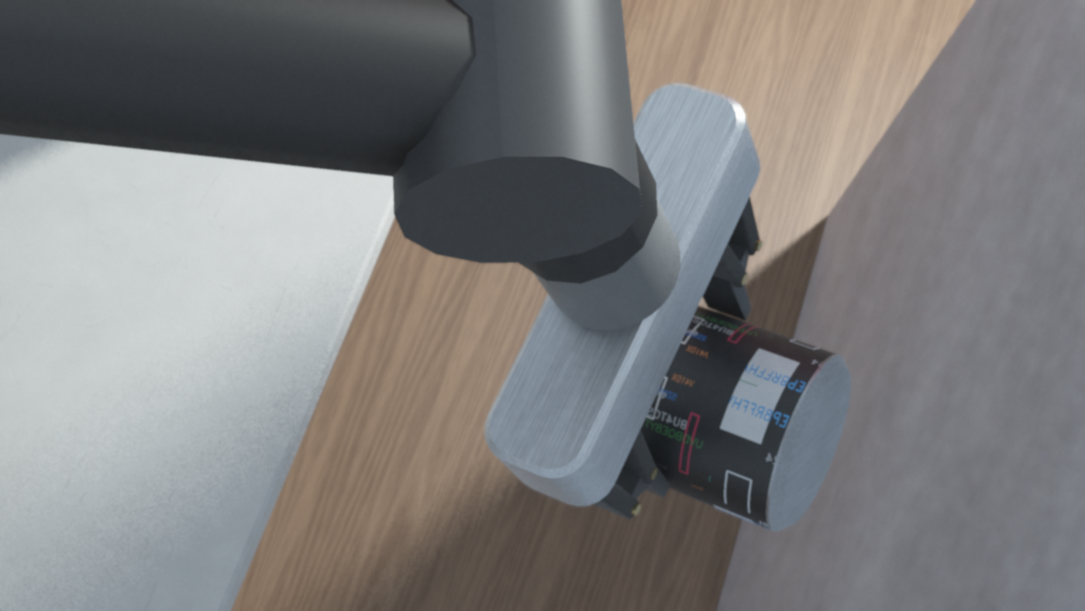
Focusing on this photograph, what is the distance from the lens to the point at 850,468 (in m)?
1.072

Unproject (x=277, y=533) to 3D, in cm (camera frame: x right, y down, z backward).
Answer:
(-23.5, 20.2, -137.7)

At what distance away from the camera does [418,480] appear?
4.632 ft

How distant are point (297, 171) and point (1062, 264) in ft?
1.265

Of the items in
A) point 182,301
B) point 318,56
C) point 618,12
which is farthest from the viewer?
point 182,301

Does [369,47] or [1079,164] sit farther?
[1079,164]

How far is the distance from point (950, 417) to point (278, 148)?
58.2cm

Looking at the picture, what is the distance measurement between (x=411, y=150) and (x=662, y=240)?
0.120 m

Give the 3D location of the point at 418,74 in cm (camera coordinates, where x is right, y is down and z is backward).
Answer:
(-3.0, -5.6, -37.9)

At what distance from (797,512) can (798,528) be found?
57.2 cm

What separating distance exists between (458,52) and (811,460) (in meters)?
0.287

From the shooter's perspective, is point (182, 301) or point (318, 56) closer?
point (318, 56)

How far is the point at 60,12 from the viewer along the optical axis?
344 mm

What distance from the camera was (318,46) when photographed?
14.50 inches

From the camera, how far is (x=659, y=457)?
607 mm

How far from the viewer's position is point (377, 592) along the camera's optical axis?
1.369m

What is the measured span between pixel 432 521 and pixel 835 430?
81.3 cm

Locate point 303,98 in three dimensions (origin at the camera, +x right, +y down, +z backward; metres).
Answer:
(-0.057, -0.049, -0.370)

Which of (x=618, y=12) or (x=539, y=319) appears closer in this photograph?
(x=618, y=12)

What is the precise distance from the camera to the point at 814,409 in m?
0.586

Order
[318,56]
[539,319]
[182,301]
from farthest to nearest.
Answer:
[182,301] → [539,319] → [318,56]

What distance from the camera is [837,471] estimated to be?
3.641 feet

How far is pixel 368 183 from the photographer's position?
78.9 centimetres
